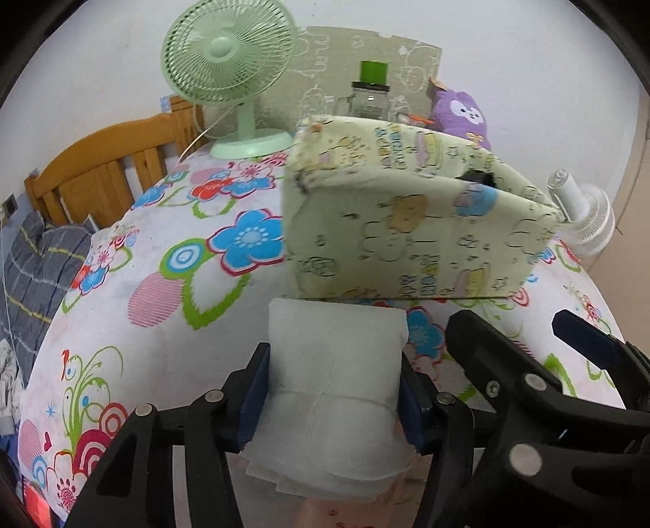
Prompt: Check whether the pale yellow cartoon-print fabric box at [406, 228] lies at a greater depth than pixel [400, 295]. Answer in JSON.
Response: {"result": false}

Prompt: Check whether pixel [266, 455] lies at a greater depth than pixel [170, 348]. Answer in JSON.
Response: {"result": false}

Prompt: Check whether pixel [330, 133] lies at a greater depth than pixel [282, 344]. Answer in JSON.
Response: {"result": true}

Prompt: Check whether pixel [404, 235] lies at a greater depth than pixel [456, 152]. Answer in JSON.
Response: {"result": false}

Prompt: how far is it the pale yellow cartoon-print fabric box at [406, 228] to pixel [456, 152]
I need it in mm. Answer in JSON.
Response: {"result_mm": 182}

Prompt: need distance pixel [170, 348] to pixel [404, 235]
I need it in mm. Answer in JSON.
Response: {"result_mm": 166}

